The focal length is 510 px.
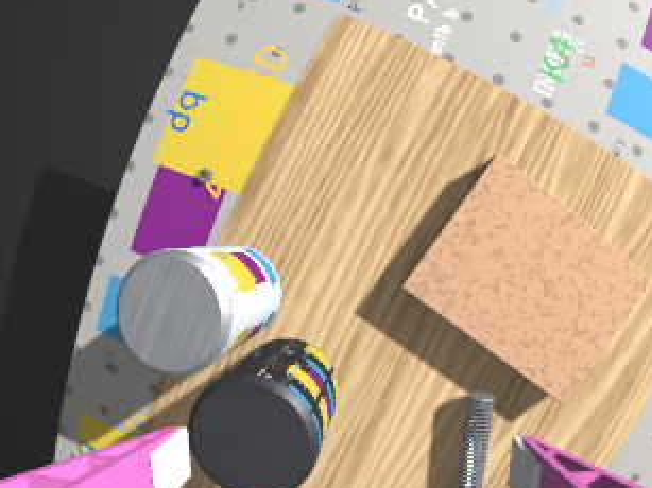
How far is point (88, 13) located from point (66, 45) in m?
0.113

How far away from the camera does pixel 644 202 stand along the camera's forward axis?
1.072 feet

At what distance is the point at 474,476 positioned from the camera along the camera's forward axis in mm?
320

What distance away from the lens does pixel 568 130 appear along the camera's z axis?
33.5 cm

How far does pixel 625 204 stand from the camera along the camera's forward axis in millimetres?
329

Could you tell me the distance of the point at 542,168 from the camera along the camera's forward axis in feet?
1.107

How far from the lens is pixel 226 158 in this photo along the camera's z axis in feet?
1.207

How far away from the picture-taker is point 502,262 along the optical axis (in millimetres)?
314

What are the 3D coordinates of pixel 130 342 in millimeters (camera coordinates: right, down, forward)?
(-102, 48, 248)

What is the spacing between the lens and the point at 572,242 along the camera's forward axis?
0.307 meters

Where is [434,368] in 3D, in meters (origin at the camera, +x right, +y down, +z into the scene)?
(0.077, 0.088, 0.347)

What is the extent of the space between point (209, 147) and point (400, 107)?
0.141m

